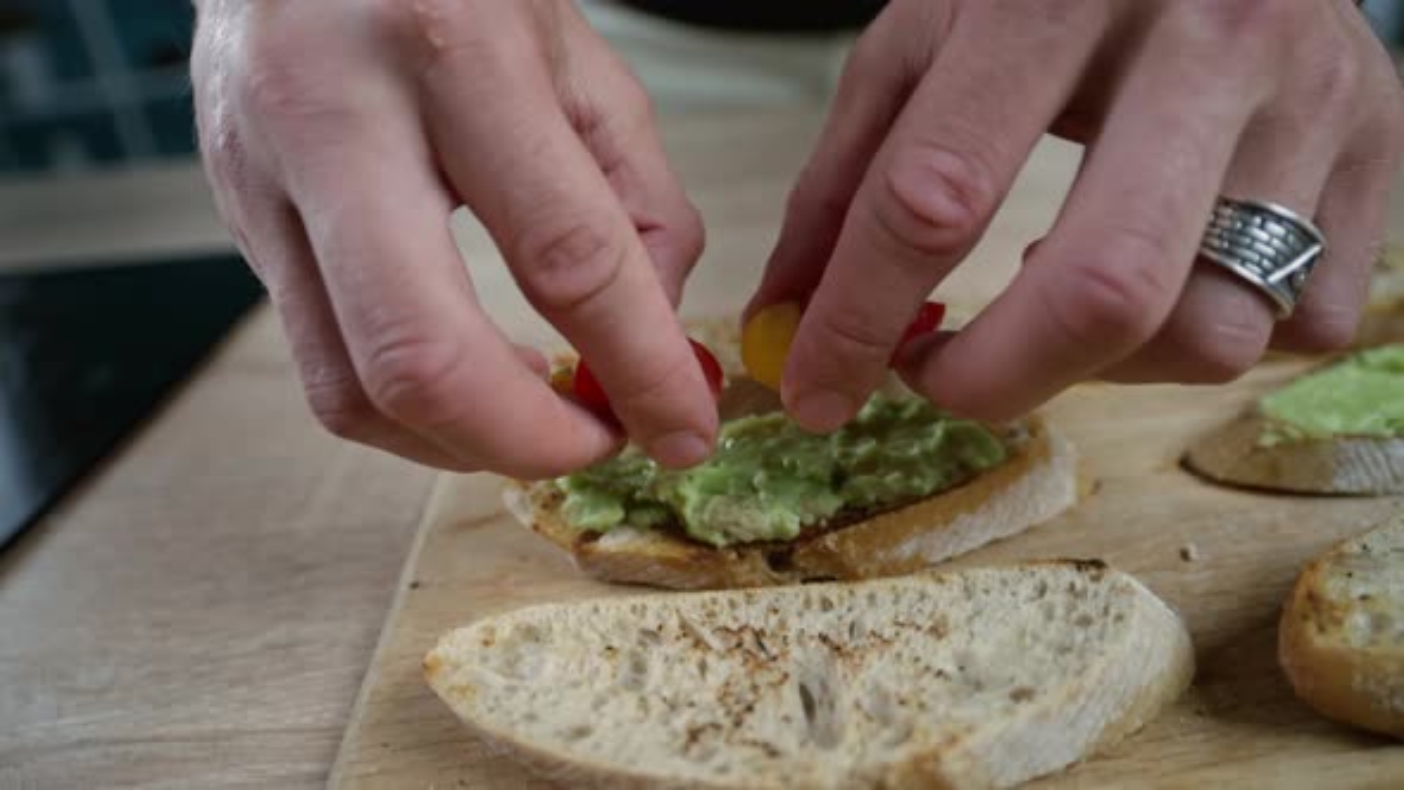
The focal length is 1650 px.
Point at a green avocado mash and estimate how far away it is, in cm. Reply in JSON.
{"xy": [786, 477], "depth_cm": 34.4}
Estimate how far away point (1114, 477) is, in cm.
36.0
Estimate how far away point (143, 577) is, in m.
0.367
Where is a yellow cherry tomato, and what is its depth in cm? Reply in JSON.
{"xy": [769, 343], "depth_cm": 32.0}
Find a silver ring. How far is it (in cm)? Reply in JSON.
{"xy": [1264, 248], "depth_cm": 27.1}
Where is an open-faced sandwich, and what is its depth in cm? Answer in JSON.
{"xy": [803, 493], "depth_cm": 34.0}
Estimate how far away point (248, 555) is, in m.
0.371
